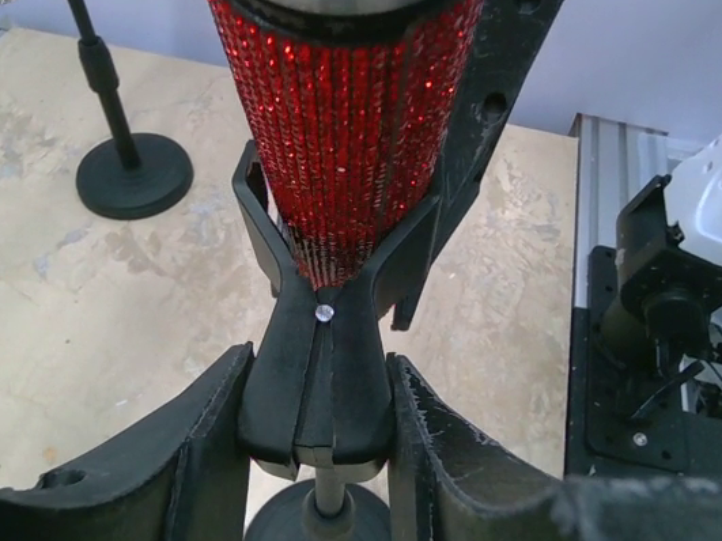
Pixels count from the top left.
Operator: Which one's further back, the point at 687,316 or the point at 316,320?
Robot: point at 687,316
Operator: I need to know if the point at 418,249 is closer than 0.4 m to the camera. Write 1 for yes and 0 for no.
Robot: 1
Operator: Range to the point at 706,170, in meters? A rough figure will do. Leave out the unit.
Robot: 0.34
